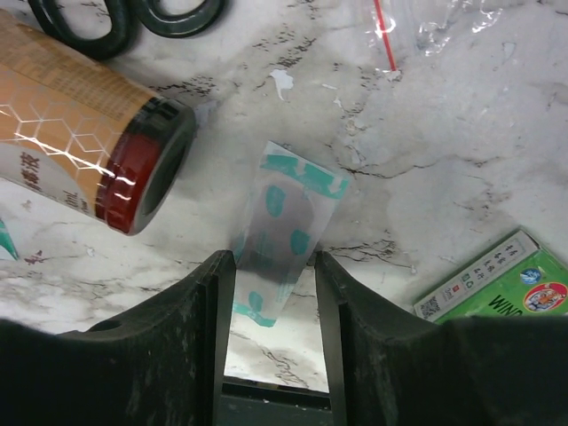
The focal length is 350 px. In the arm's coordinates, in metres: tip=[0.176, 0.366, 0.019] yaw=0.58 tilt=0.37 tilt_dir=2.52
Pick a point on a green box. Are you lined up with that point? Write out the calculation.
Green box: pixel (517, 279)
Going straight down, the gripper lands at: (275, 253)
Error right in the picture ≈ 0.092 m
Error up in the picture ≈ 0.008 m (measured in the arm's xy plane; from this camera angle, the point appears below the landing spot)
Picture right, in the arm's axes = (cos(yaw), sin(yaw)) = (cos(0.58), sin(0.58)) = (0.836, 0.548)
Picture up, in the arm's axes = (-sin(yaw), cos(yaw)) = (-0.548, 0.836)
Move = error right × picture right + error up × picture up = 0.092 × (0.836, 0.548) + 0.008 × (-0.548, 0.836) = (0.073, 0.057) m
Target = tip + move = (0.176, 0.366) + (0.073, 0.057) = (0.249, 0.423) m
Length of the move = √(0.073² + 0.057²) = 0.093 m
Lined up (within 0.02 m)? 0.093 ≥ 0.02, so no
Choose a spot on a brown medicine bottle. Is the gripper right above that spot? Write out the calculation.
Brown medicine bottle: pixel (93, 141)
Going straight down, the gripper lands at: (275, 253)
Error right in the picture ≈ -0.037 m
Error up in the picture ≈ 0.065 m
Picture right, in the arm's axes = (cos(yaw), sin(yaw)) = (cos(0.58), sin(0.58)) = (0.836, 0.548)
Picture up, in the arm's axes = (-sin(yaw), cos(yaw)) = (-0.548, 0.836)
Move = error right × picture right + error up × picture up = -0.037 × (0.836, 0.548) + 0.065 × (-0.548, 0.836) = (-0.067, 0.034) m
Target = tip + move = (0.176, 0.366) + (-0.067, 0.034) = (0.109, 0.400) m
Length of the move = √((-0.067)² + 0.034²) = 0.075 m
Lined up (within 0.02 m)? 0.075 ≥ 0.02, so no
